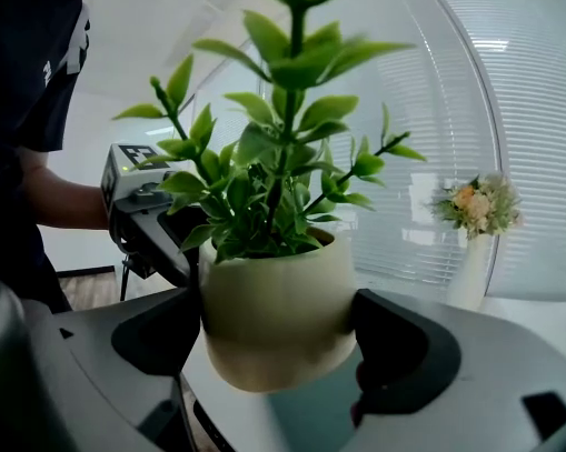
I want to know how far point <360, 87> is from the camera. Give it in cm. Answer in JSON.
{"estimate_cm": 51.6}
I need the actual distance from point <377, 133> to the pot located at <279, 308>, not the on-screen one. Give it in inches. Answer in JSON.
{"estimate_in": 27.4}
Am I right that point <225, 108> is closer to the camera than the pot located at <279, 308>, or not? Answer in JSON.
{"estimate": false}
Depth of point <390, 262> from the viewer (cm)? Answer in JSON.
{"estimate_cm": 58.1}
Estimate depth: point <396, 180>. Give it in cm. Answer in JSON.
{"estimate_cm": 52.3}
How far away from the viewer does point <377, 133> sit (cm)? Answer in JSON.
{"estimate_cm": 52.7}
